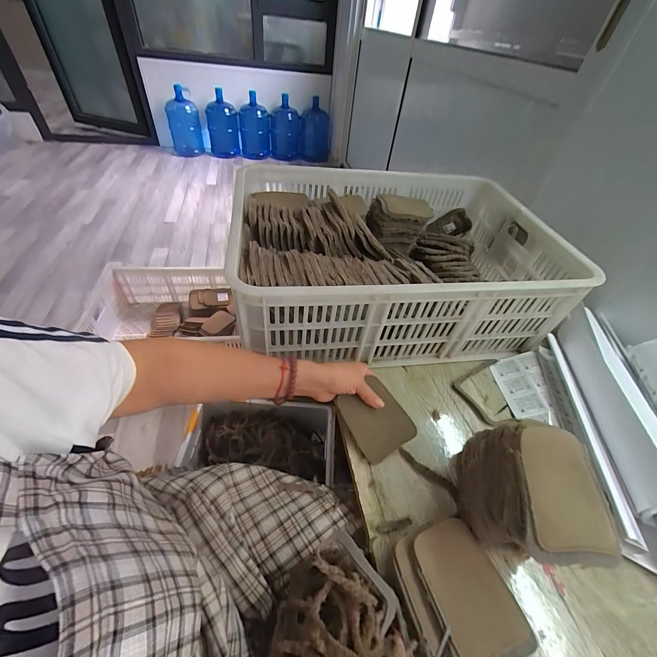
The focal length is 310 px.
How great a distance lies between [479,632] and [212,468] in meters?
0.357

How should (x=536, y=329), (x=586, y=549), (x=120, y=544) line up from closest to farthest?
(x=120, y=544) → (x=586, y=549) → (x=536, y=329)

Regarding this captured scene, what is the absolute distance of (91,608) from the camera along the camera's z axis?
6.22 inches

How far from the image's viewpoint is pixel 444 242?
0.760m

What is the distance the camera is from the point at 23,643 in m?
0.154

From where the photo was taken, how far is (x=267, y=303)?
0.411 metres

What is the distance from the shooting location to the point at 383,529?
392mm

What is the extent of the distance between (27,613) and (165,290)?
56.62 inches

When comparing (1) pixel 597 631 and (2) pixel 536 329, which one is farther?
(2) pixel 536 329

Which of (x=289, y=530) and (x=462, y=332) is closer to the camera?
(x=289, y=530)

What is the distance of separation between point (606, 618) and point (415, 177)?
819mm

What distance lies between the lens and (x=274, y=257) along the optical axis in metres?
0.491

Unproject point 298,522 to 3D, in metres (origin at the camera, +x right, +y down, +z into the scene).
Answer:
(-0.040, 0.263, 0.414)

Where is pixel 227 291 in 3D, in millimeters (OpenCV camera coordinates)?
(-473, -173, 1437)

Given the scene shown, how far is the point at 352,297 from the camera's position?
0.419 m

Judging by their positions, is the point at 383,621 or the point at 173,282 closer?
the point at 383,621

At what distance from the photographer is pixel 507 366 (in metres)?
0.606

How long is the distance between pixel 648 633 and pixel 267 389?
531 millimetres

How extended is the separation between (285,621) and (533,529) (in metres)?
0.273

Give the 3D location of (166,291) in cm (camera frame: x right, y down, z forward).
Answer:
(-75.9, -17.4, 142.9)

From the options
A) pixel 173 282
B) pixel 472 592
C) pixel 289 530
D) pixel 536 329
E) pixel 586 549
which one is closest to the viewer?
pixel 586 549

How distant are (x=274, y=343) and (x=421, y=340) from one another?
0.841ft

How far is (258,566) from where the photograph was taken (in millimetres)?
386
